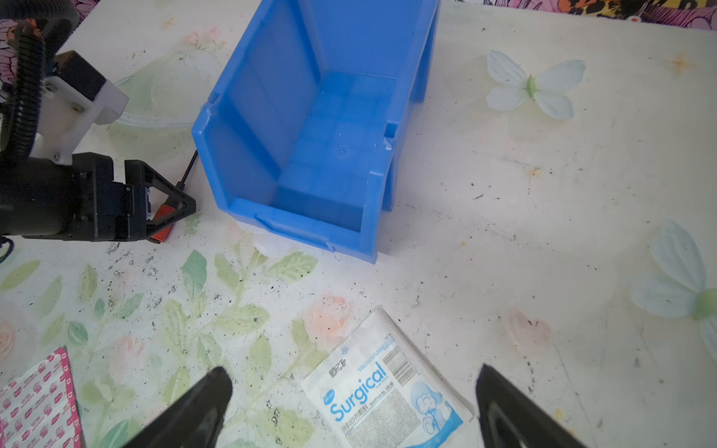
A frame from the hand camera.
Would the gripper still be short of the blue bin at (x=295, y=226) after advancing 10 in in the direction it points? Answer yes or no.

No

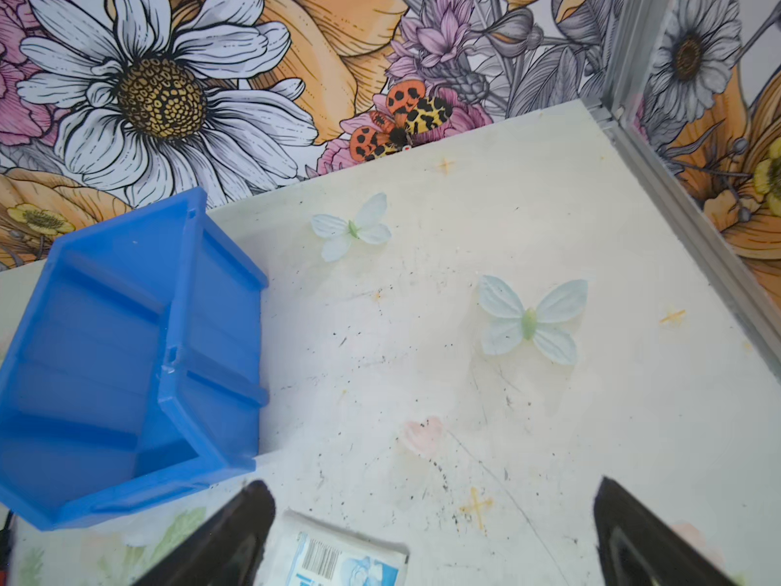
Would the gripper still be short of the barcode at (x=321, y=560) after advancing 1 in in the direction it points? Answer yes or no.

Yes

